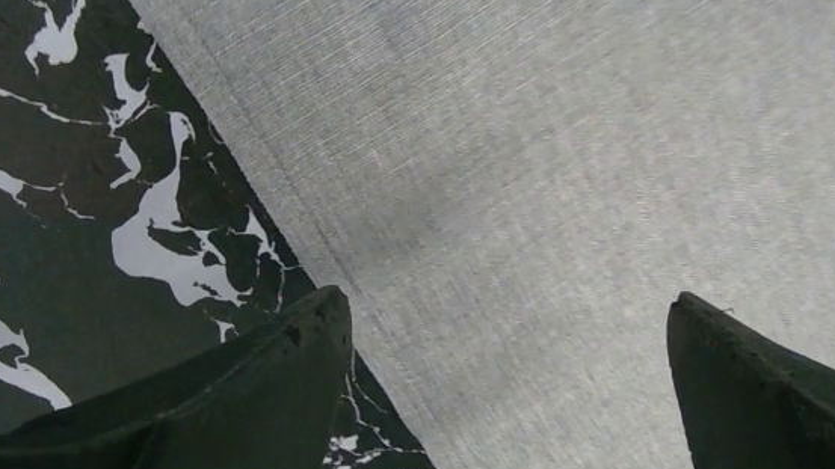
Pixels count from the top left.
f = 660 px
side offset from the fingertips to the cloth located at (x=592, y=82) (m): 0.026 right
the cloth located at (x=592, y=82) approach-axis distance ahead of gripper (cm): 8.1
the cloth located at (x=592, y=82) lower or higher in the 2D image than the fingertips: higher
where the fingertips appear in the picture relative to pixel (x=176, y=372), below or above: above
